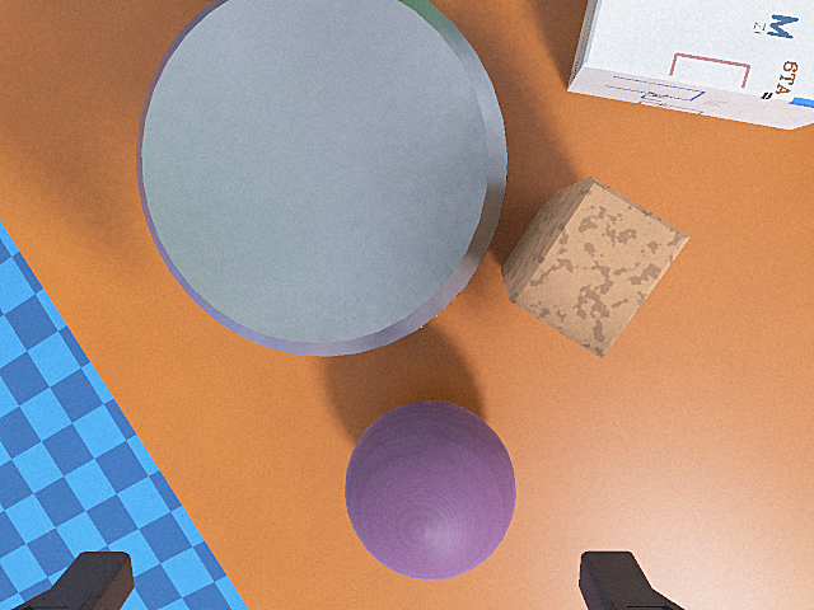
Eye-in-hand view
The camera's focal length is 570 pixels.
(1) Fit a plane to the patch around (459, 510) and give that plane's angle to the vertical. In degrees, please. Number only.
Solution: 66
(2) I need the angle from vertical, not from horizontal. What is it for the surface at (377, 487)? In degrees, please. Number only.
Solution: 53
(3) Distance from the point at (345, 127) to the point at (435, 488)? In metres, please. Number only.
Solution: 0.080
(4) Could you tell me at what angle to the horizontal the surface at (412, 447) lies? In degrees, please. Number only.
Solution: 50
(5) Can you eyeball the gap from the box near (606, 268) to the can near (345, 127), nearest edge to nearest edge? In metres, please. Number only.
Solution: 0.006
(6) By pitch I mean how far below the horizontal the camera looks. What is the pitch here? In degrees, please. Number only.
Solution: 78
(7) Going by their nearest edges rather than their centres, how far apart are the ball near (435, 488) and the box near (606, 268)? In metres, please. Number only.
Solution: 0.033
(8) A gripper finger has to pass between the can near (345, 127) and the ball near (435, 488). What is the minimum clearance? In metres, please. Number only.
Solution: 0.018
